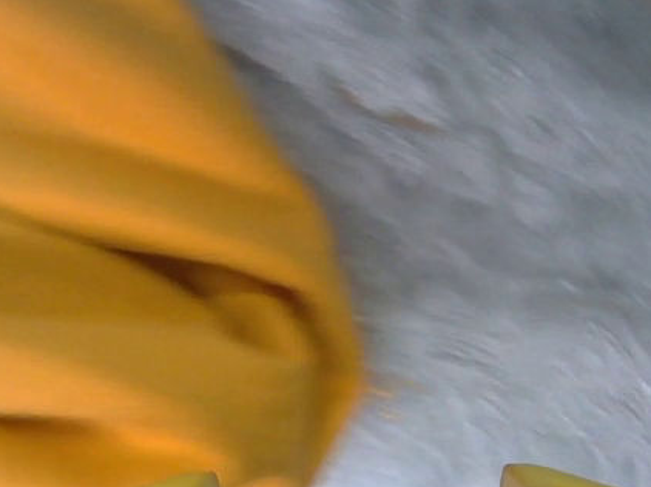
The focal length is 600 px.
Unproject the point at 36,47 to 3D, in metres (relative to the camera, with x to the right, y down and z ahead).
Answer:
(-0.076, -0.052, 0.163)

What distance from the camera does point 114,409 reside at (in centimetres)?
14.9

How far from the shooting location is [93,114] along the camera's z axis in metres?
0.165

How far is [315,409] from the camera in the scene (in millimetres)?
168

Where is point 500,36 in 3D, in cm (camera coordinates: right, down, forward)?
(5.0, -5.9, 17.2)

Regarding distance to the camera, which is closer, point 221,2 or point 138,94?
point 138,94

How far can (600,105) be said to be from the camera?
0.166 meters

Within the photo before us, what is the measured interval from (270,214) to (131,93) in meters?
0.048

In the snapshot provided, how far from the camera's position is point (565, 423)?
0.167 meters

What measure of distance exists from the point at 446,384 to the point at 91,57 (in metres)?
0.133

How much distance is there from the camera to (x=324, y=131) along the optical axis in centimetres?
18.2

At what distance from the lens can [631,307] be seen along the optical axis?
6.45 inches

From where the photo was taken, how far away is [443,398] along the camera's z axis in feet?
0.572

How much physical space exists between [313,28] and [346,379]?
10.5 cm

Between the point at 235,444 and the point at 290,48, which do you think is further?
the point at 290,48

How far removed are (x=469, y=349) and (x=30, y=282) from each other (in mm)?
121

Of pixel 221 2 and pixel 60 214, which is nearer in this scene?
pixel 60 214

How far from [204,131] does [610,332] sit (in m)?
0.125

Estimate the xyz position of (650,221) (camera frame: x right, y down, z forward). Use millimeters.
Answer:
(90, -6, 163)

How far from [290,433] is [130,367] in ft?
0.148

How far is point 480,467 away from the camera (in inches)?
6.76
